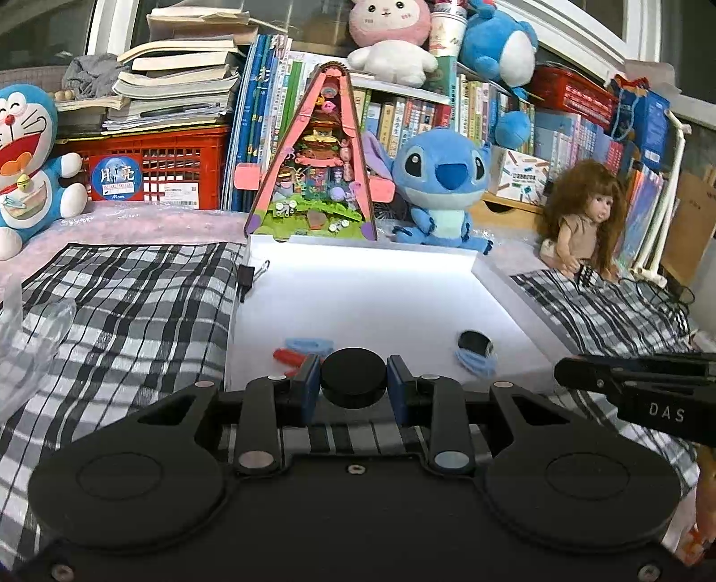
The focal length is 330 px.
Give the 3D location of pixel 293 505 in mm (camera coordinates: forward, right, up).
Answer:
(47, -11, -38)

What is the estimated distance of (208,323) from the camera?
0.838 ft

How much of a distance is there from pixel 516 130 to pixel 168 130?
59.3 centimetres

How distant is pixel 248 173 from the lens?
43.1cm

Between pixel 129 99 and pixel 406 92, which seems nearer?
pixel 129 99

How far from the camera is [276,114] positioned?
456 millimetres

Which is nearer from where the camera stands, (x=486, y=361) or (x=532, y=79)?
(x=486, y=361)

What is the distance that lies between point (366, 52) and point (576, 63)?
0.61 meters

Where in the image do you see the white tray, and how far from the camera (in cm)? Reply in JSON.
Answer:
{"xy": [358, 296], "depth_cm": 33.9}

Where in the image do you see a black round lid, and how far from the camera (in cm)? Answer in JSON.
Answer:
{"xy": [354, 381], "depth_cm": 12.5}

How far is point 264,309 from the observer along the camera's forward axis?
29.1 centimetres

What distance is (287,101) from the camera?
0.45m

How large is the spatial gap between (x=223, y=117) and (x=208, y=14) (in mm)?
178

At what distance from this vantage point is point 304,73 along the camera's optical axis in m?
0.45

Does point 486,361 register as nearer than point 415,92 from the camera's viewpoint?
Yes

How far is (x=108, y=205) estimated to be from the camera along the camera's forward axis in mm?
419

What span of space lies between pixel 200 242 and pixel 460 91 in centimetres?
52.4

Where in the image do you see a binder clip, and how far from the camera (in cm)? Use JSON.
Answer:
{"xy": [249, 273], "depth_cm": 28.7}

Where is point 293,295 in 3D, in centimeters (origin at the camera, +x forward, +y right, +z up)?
(31.9, -6.0, -1.3)

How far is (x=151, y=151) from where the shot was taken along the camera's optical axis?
0.42 m
